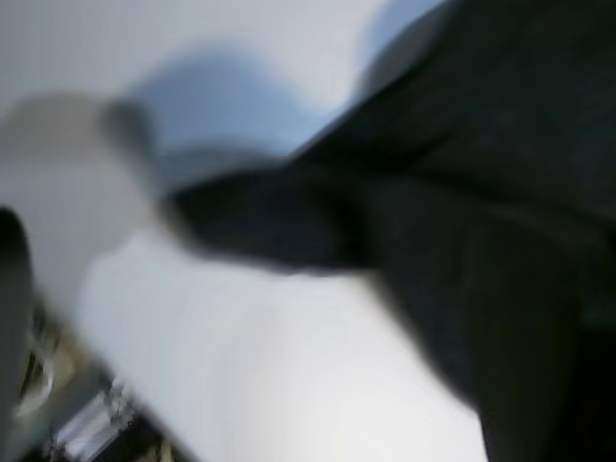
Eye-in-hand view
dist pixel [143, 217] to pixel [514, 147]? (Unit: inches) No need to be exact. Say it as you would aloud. Five inches.
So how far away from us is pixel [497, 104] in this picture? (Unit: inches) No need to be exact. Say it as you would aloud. Nine inches.
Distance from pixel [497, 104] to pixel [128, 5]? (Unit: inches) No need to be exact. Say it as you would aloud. Four inches.
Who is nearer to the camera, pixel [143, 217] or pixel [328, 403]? Pixel [143, 217].
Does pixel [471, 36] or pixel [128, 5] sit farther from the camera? Pixel [471, 36].
